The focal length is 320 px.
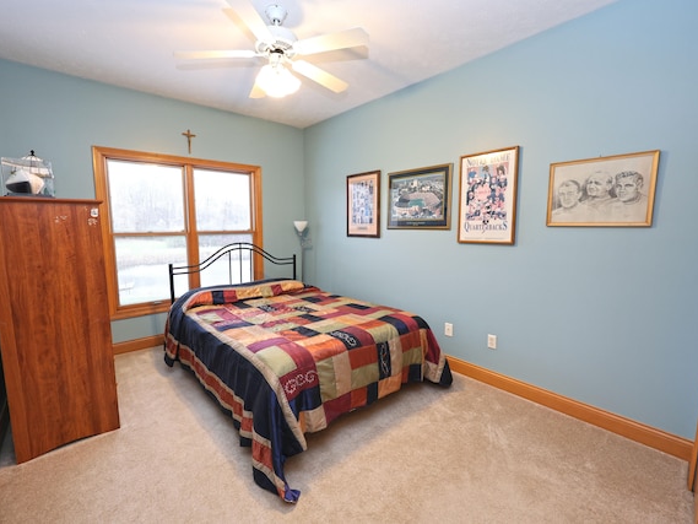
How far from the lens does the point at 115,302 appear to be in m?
3.09

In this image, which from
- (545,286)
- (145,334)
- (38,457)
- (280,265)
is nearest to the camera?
(38,457)

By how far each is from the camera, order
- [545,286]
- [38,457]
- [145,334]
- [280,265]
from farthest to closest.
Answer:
[280,265] → [145,334] → [545,286] → [38,457]

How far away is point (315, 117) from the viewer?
3.92 m

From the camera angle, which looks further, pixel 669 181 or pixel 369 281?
pixel 369 281

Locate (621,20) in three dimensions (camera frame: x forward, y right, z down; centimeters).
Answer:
(200, 159, -142)

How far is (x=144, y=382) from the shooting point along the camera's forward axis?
2.61 metres

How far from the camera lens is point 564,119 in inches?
88.6

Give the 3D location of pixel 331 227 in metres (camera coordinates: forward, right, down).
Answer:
(4.10, -0.23, -0.44)

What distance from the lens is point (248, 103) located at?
3.43m

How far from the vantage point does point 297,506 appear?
1516mm

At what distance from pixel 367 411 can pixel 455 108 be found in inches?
99.1

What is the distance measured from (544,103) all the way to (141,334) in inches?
160

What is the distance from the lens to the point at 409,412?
91.1 inches

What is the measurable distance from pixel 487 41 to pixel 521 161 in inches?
35.1

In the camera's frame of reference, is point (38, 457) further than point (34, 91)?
No

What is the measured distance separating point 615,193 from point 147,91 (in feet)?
12.9

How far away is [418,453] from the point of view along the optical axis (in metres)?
1.91

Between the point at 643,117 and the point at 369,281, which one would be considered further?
the point at 369,281

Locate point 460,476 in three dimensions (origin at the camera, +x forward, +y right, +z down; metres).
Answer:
(1.75, 0.58, 1.13)

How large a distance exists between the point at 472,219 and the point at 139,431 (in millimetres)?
2866

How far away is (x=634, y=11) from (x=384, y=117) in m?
1.87

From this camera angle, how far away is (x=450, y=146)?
9.34ft
